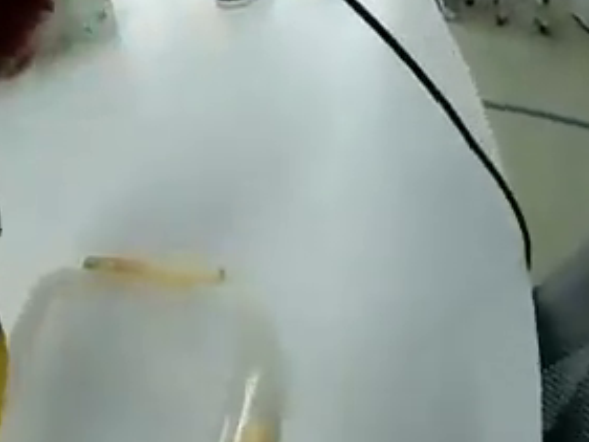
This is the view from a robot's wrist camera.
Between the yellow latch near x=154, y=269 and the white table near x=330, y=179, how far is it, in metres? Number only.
0.137

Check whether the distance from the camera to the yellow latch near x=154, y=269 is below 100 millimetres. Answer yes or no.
No

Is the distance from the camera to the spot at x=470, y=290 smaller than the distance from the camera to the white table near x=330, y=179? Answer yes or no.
Yes

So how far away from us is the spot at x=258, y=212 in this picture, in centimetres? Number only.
29.5

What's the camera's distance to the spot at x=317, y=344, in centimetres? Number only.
22.8

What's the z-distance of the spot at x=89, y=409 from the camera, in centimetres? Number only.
20.1

